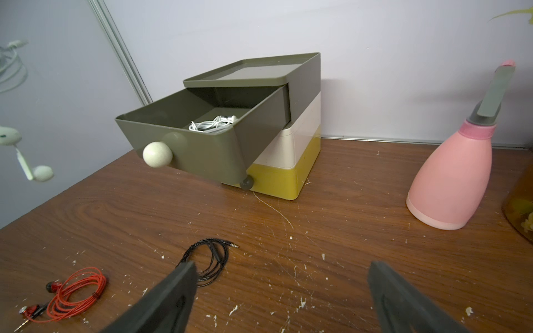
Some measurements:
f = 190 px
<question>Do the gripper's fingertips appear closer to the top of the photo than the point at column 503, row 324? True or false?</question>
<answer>True.</answer>
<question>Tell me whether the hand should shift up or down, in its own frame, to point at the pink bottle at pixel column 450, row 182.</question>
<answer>down</answer>
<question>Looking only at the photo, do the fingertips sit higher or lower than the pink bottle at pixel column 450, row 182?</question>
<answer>Lower.</answer>
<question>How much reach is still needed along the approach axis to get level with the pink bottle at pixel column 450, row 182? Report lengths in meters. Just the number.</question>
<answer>0.159</answer>
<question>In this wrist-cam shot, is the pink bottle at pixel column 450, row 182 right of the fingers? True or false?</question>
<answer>True.</answer>
